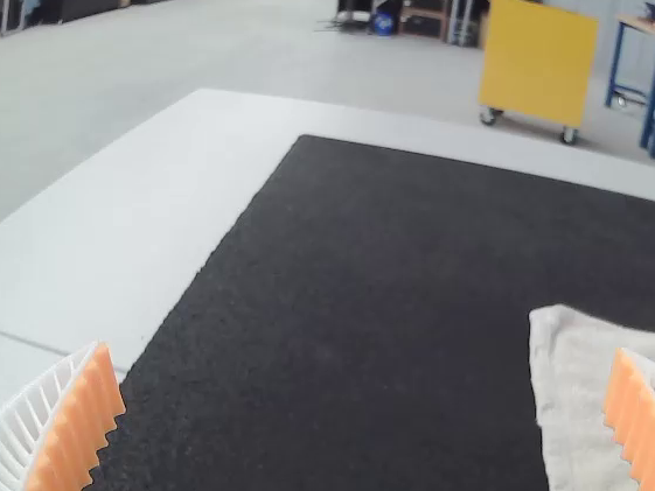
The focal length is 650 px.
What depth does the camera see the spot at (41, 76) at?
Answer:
That's 4433 mm.
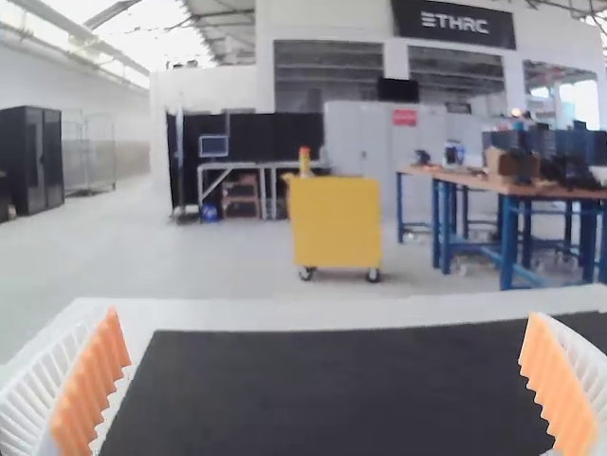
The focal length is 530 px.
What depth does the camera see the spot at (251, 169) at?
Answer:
That's 7562 mm.
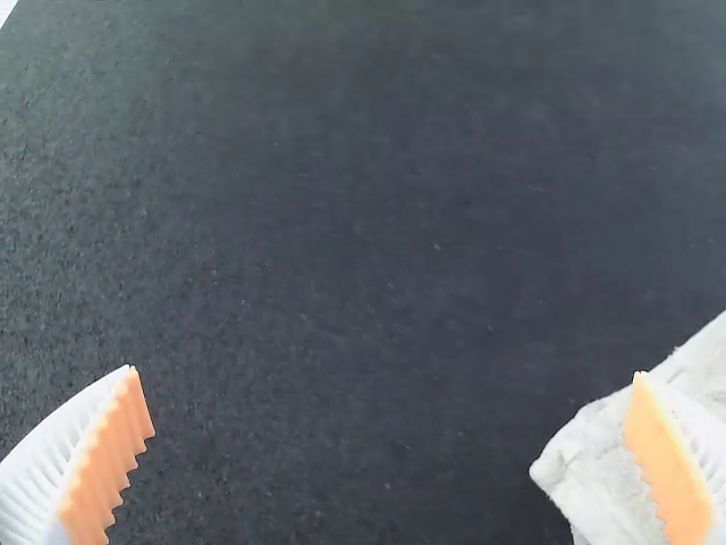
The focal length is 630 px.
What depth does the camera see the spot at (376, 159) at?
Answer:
That's 325 mm.
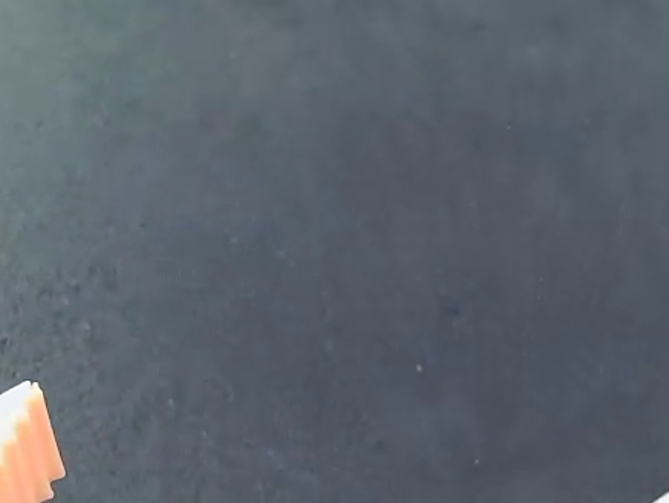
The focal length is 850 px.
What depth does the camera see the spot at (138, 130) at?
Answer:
That's 444 mm.
